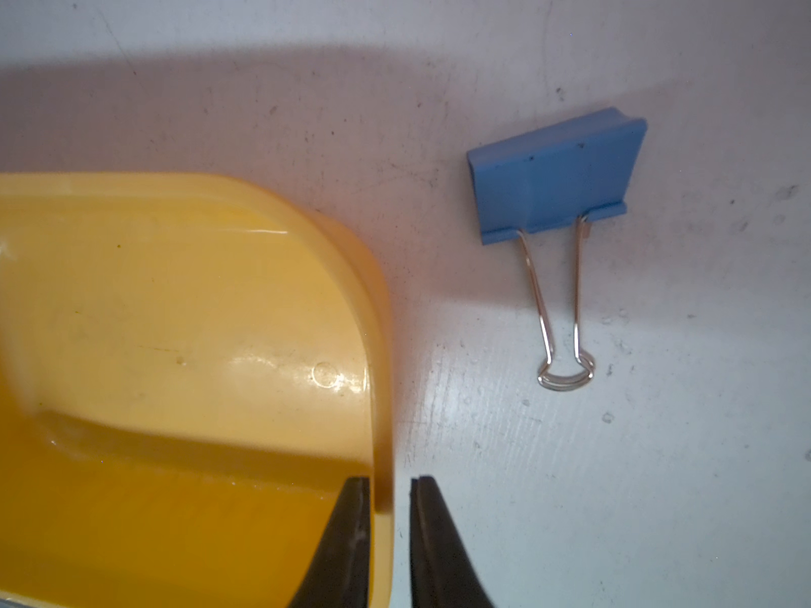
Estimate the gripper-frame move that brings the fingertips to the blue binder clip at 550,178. 4.8 cm to the right; 7.2 cm up; 5.6 cm forward.
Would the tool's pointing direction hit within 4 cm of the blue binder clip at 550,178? No.
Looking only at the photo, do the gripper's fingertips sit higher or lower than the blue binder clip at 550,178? Lower.
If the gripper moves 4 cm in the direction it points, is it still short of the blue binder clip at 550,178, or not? Yes.
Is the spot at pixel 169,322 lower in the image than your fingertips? No.
